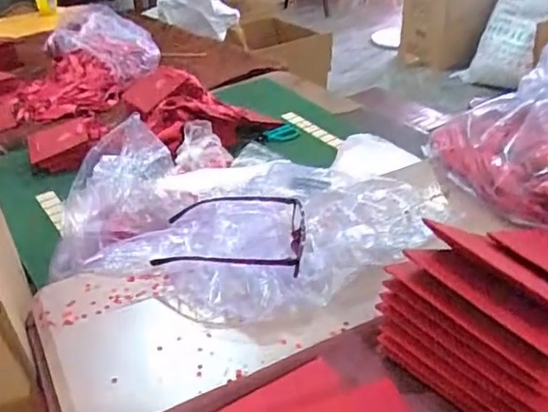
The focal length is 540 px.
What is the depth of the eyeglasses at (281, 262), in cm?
56.0
